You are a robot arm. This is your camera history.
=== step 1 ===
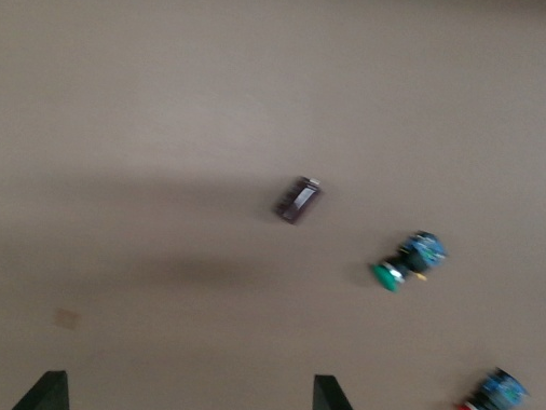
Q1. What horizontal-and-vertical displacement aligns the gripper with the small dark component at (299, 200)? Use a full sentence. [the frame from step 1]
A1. To face the small dark component at (299, 200) head-on, the hand should translate 10.1 cm to the right and 5.8 cm up.

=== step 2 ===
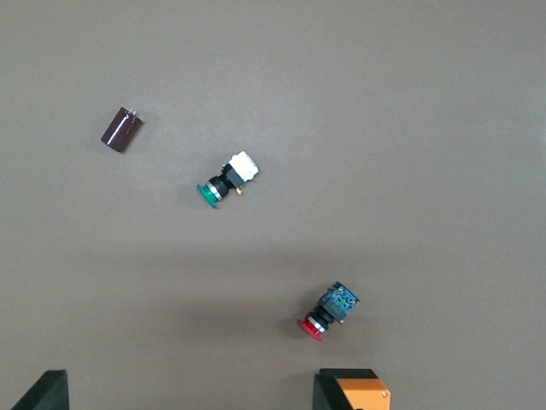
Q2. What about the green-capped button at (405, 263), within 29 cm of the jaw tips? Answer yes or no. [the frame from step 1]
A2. No

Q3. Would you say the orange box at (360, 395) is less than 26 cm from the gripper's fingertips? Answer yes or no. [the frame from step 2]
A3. No

